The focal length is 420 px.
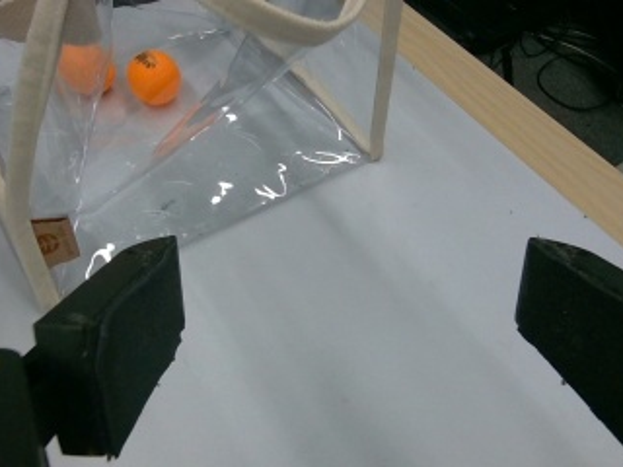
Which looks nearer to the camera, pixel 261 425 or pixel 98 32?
pixel 98 32

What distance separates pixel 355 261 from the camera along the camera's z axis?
11.01 inches

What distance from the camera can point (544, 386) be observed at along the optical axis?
0.246 meters

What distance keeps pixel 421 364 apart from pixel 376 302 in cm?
4.5

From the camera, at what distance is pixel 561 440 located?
9.07 inches

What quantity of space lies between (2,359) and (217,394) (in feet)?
0.595

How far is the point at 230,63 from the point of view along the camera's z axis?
377 millimetres

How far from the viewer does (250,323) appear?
0.822ft

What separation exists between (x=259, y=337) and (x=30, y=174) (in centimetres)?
14.3

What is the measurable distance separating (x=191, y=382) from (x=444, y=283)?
167mm

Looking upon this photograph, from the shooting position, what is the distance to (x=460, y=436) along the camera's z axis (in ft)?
0.744

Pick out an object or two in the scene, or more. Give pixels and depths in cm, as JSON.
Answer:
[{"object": "bag", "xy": [224, 137], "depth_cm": 32.9}, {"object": "small brown label", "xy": [51, 240], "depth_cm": 22.6}]

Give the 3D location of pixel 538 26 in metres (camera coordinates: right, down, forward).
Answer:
(0.853, -0.780, 1.574)

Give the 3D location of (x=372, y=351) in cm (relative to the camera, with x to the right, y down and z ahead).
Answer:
(3.6, 6.9, 24.8)

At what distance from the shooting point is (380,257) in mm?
283

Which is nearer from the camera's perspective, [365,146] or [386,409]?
[386,409]

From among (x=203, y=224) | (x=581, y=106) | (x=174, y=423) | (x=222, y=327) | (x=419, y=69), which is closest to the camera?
(x=174, y=423)

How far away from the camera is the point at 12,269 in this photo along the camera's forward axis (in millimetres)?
256
